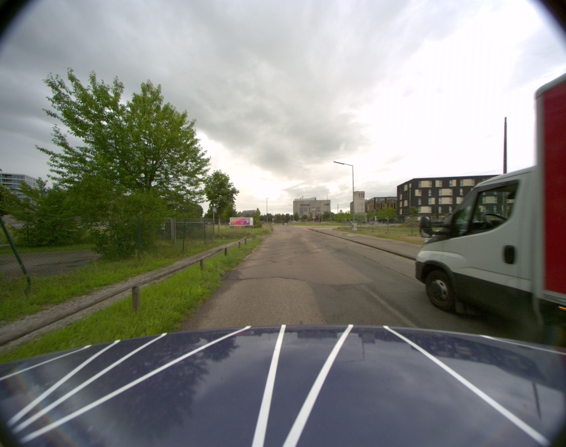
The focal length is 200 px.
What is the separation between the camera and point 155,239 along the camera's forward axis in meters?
8.87

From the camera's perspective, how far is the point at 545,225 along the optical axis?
2.01 meters

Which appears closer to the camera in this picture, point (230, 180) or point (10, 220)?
point (10, 220)

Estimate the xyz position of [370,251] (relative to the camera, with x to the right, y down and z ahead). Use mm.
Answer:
(4796, 1404, 10986)

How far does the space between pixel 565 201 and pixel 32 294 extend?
323 inches

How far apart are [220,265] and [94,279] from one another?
338 cm

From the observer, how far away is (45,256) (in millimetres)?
10854

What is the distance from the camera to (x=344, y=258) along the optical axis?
352 inches

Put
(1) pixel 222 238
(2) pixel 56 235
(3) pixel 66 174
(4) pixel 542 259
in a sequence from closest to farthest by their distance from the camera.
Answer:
(4) pixel 542 259 < (3) pixel 66 174 < (2) pixel 56 235 < (1) pixel 222 238

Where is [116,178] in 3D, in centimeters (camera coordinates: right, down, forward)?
(-819, -232, 969)

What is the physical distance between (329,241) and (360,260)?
23.9 ft

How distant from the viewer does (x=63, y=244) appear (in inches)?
525

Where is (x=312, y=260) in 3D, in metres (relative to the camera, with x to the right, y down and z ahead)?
(1.23, 1.50, 8.69)

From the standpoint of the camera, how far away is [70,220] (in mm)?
14033

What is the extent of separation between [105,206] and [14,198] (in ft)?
38.4

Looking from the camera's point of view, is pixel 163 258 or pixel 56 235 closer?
pixel 163 258

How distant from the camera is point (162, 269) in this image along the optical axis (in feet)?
24.3

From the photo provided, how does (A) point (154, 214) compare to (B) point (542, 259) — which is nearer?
(B) point (542, 259)

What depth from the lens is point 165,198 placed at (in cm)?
1360

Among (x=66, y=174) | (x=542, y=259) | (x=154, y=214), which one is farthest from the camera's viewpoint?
(x=66, y=174)

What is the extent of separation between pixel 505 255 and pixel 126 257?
11536mm

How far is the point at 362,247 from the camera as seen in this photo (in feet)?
40.5

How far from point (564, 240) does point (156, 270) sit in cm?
909
